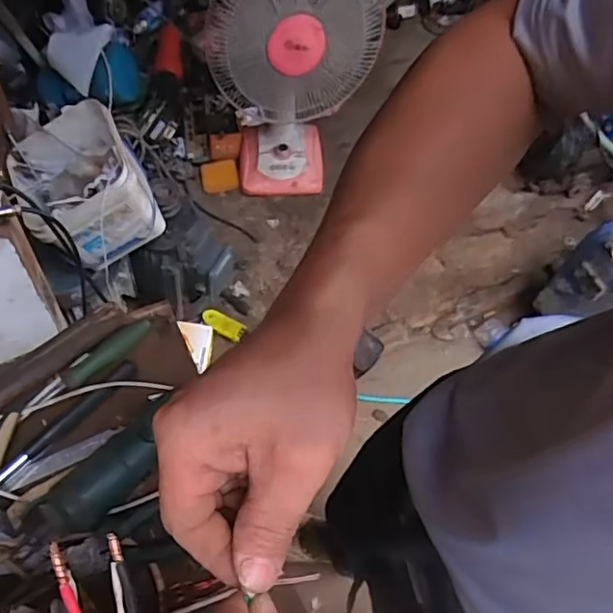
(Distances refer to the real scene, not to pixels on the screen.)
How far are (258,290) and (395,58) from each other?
94.5 cm

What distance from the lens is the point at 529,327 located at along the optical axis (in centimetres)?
51.5

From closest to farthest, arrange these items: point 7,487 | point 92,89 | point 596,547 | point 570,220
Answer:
point 596,547 → point 7,487 → point 92,89 → point 570,220

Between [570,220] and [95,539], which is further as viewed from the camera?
[570,220]

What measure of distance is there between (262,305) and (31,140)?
68.3 cm

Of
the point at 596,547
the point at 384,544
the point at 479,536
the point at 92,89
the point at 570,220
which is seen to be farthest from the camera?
the point at 570,220

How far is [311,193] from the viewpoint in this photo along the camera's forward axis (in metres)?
1.744

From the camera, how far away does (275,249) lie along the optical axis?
5.437 feet

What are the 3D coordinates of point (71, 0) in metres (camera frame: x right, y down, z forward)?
(-0.651, -0.822, 1.606)

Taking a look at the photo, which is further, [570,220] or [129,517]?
[570,220]

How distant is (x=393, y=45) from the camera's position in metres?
2.046

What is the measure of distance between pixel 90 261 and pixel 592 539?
3.462ft

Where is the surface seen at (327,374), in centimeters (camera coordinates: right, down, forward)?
(0.6, 2.8, 23.6)

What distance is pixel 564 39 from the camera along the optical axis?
32.3cm

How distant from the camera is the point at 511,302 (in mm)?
1633

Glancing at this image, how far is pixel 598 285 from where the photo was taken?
133.8cm

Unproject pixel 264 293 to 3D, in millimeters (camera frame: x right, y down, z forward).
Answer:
(-126, -28, 1558)

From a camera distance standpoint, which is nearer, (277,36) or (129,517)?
(129,517)

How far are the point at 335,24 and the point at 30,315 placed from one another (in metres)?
1.074

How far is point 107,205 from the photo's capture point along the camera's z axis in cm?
103.7

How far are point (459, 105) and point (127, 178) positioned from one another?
2.638 ft

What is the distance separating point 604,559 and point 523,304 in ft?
4.757

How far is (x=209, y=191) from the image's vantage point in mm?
1740
